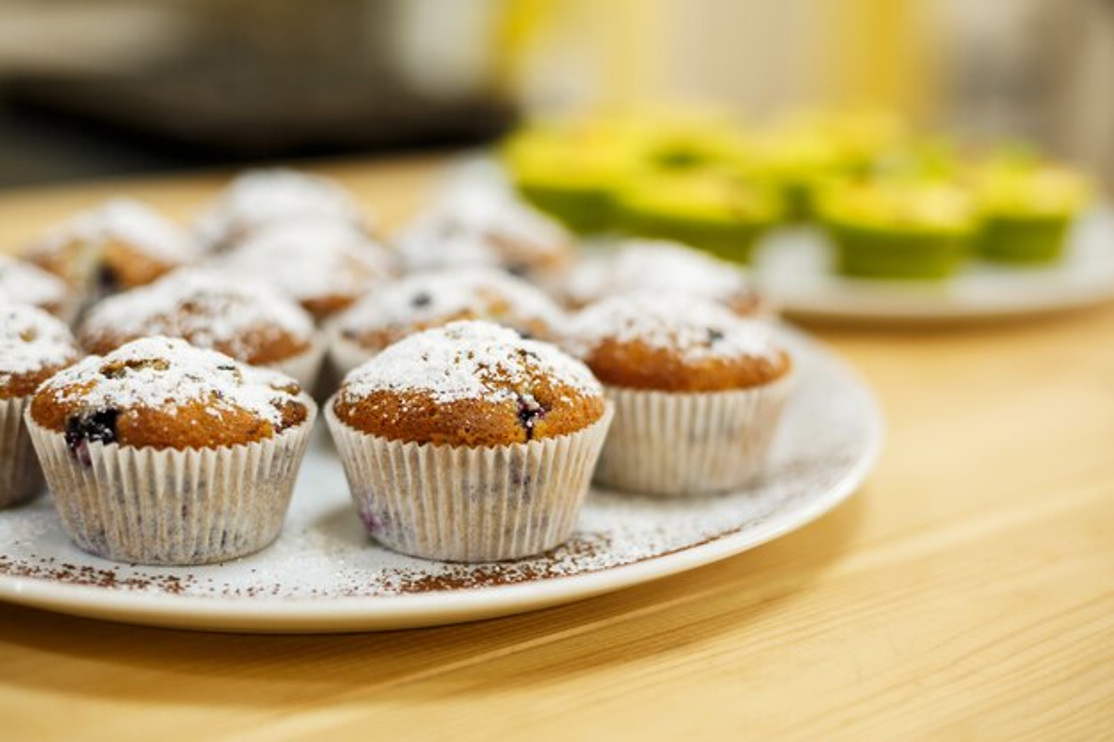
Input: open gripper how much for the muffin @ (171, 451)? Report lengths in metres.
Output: 0.066m
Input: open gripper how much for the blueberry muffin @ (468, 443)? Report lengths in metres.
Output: 0.067m
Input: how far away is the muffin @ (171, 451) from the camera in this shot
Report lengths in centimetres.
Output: 49.2cm
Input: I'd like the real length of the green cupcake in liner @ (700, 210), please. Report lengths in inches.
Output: 2.6in
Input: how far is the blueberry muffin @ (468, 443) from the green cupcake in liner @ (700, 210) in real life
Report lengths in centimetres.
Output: 31.2cm
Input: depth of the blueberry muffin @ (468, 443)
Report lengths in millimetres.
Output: 503mm
